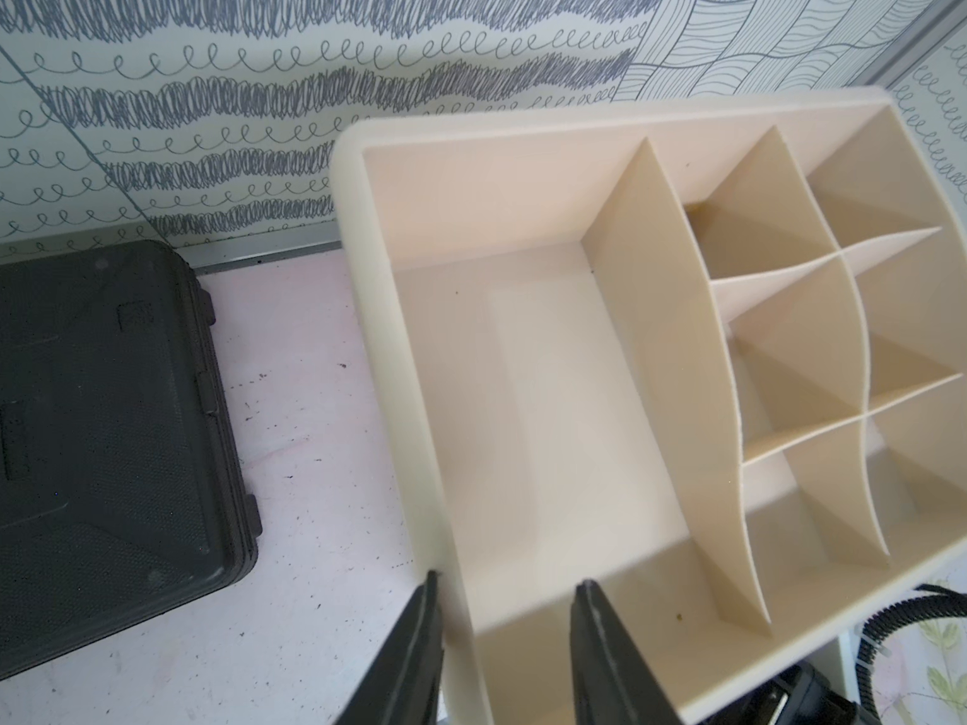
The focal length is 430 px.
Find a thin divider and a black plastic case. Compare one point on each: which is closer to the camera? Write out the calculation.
Thin divider: pixel (640, 248), depth: about 16.0 cm
Black plastic case: pixel (85, 516), depth: about 24.5 cm
Depths: 16.0 < 24.5
Answer: thin divider
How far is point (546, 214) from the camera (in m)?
0.17
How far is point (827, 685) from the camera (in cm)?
20.4
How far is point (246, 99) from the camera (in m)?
0.28
